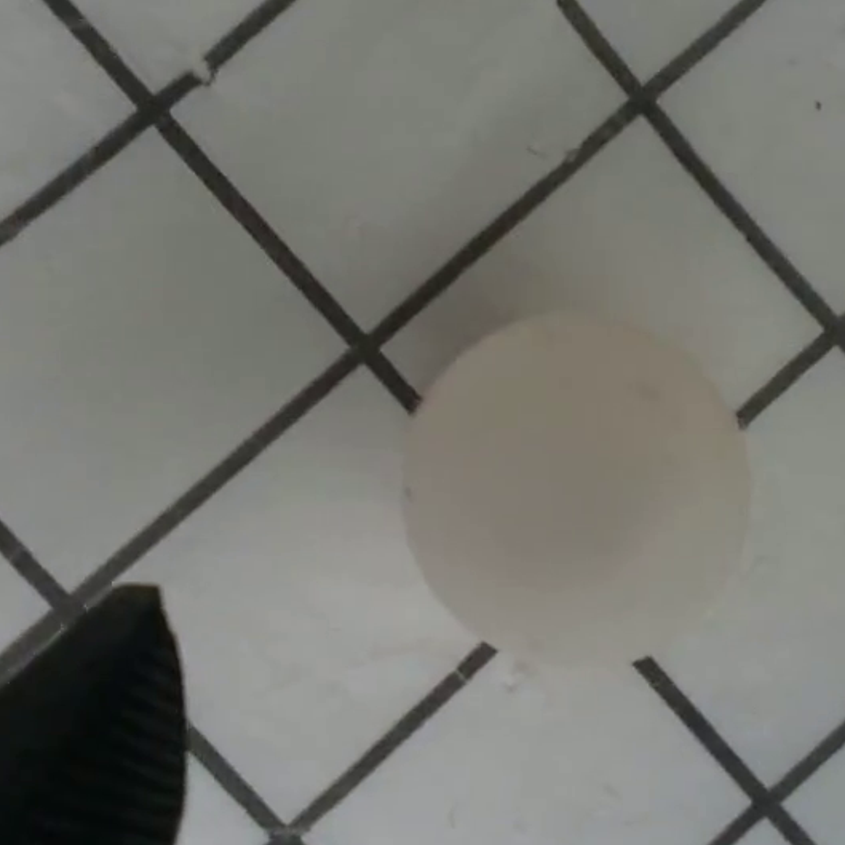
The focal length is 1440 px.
Is less or more of the balls found on the photo's left half than on its right half?
Answer: Less.
Which side of the balls do I nudge, left or right, so it ends up farther from the middle of the image?
Answer: Left.
